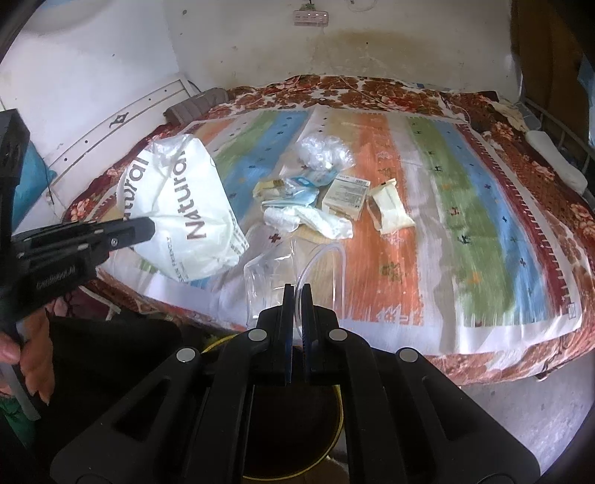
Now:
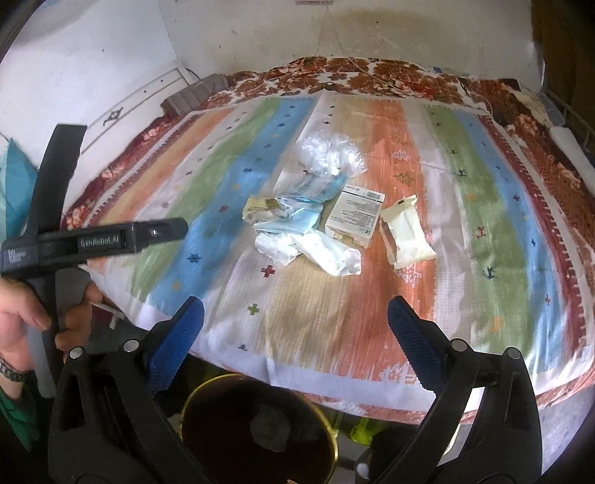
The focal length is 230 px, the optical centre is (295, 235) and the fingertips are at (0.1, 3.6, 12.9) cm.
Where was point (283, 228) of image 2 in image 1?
[288, 202]
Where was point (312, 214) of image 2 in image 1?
[311, 194]
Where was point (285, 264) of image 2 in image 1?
[290, 231]
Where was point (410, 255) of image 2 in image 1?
[393, 223]
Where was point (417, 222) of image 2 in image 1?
[397, 196]
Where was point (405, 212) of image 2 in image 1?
[386, 188]
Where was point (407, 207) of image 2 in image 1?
[388, 185]
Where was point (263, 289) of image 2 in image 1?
[271, 251]
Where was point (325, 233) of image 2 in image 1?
[322, 210]
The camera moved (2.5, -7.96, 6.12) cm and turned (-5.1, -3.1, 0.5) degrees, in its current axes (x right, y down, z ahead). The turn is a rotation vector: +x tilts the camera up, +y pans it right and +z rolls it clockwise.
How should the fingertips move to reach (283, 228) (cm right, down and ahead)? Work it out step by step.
Match in image 1: (288, 202)
Lens distortion: small
Without the rotation = (288, 202) rotated by (5.1, 3.1, -0.5) degrees = (300, 181)
Shift in y = 181 − 228 = -47 px
Pixels from centre = 181 − 235 = -54 px
Depth = (focal length × move down − pixels from centre × move ahead) ÷ shift = (230 × (-7.96) − (-54) × 6.12) ÷ (-47) = (-1830.8 − (-330.48)) ÷ (-47) = -1500.32 ÷ (-47) = 31.9 cm
Right of the camera = (x − centre x) × depth ÷ focal length = (283 − 295) × 31.9 ÷ 230 = -1.7 cm
Down from the camera = (y − centre y) × depth ÷ focal length = (228 − 235) × 31.9 ÷ 230 = -1.0 cm
Offset = (right, down, depth) − fingertips = (-1.7, -1.0, 31.9) − (0.1, 3.6, 12.9) = (-1.8, -4.6, 19.0) cm
Would the fingertips close on that exact spot? no
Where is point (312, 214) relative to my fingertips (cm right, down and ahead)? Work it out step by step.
Match in image 1: (311, 194)
Lens distortion: small
Without the rotation = (311, 194) rotated by (5.1, 3.1, -0.5) degrees = (324, 172)
Shift in y = 172 − 214 = -42 px
Pixels from centre = 172 − 235 = -63 px
Depth = (focal length × move down − pixels from centre × move ahead) ÷ shift = (230 × (-7.96) − (-63) × 6.12) ÷ (-42) = (-1830.8 − (-385.56)) ÷ (-42) = -1445.24 ÷ (-42) = 34.4 cm
Right of the camera = (x − centre x) × depth ÷ focal length = (312 − 295) × 34.4 ÷ 230 = 2.5 cm
Down from the camera = (y − centre y) × depth ÷ focal length = (214 − 235) × 34.4 ÷ 230 = -3.1 cm
Offset = (right, down, depth) − fingertips = (2.5, -3.1, 34.4) − (0.1, 3.6, 12.9) = (2.4, -6.7, 21.5) cm
Would the fingertips close on that exact spot? no
